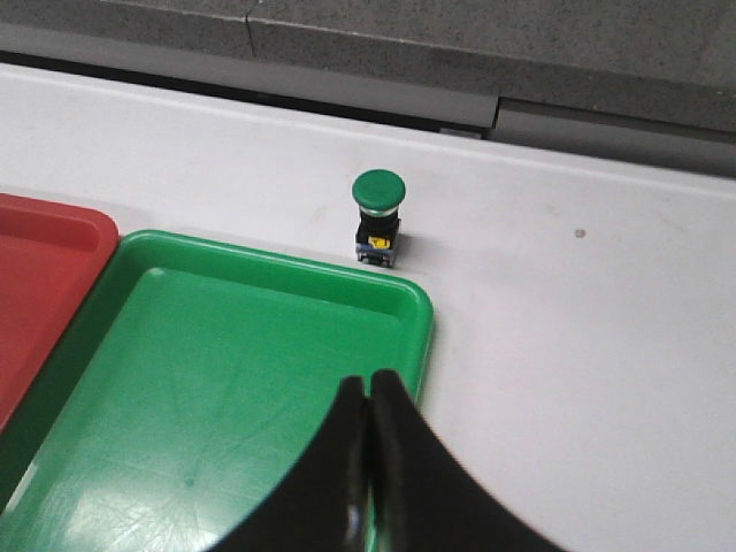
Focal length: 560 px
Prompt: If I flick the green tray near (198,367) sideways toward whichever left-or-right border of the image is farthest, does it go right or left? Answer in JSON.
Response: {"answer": "right"}

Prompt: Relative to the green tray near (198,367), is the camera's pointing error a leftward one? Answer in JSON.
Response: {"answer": "no"}

